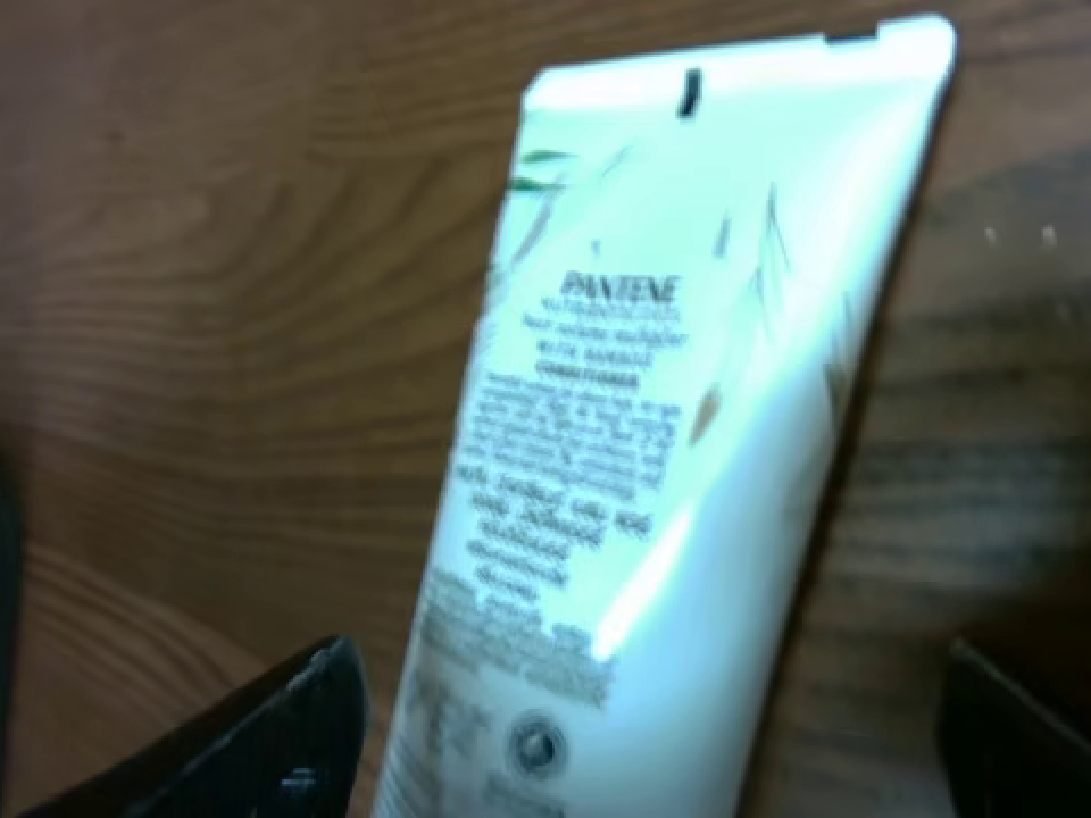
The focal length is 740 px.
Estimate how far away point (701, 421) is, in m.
0.094
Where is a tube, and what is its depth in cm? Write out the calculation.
Location: (714, 167)
Opposite edges: (468, 375), (832, 453)
Size in the image = √((832 − 468)² + (453 − 375)²) = 372 px
True size ≈ 5.6 cm
Depth = focal length × true size ÷ size in the image = 740 × 5.6 ÷ 372 = 11.1 cm
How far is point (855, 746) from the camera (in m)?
0.106
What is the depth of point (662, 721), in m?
0.090
